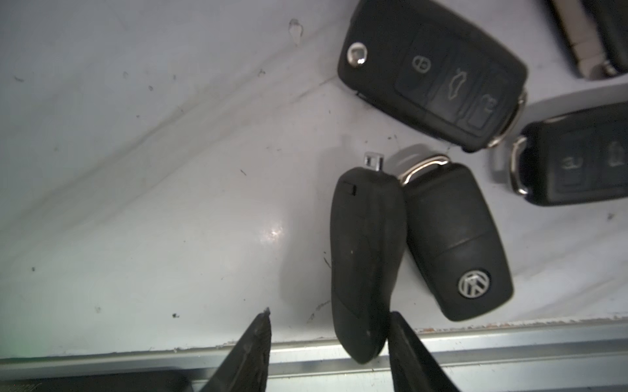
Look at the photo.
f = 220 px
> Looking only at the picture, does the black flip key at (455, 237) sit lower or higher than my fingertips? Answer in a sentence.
The black flip key at (455, 237) is higher in the picture.
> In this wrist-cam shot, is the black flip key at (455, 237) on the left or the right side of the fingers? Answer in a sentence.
Measured against the claw, the black flip key at (455, 237) lies right.
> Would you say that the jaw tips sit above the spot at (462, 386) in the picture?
Yes.
